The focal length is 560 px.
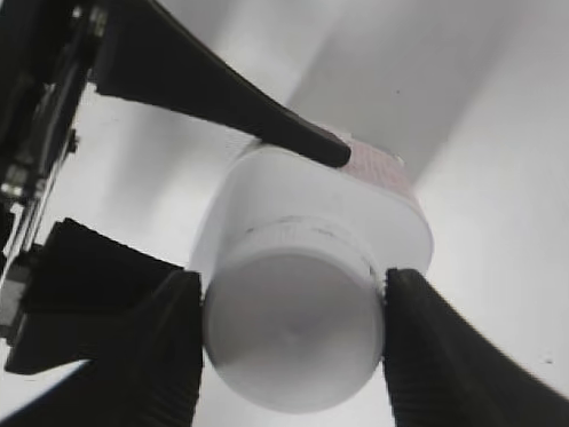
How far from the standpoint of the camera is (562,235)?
0.792ft

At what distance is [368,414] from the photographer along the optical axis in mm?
279

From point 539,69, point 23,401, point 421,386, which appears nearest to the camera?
point 421,386

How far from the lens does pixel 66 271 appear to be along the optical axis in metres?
0.168

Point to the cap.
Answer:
[291, 329]

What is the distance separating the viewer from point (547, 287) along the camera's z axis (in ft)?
0.812

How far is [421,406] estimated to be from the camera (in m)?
0.094

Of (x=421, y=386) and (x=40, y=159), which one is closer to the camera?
(x=421, y=386)

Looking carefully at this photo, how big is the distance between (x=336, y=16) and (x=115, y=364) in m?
0.195

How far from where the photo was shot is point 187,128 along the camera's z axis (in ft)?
0.871

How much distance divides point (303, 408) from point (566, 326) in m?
0.175

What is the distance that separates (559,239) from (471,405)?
195 millimetres

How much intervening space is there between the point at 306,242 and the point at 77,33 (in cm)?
7.5

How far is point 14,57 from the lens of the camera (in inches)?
4.93

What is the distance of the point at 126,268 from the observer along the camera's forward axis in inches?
7.14

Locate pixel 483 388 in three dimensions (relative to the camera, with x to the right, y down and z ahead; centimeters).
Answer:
(2.7, 2.3, 7.6)

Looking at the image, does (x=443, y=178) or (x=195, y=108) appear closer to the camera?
(x=195, y=108)

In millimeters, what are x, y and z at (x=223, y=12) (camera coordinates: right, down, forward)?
(-27, -90, 249)
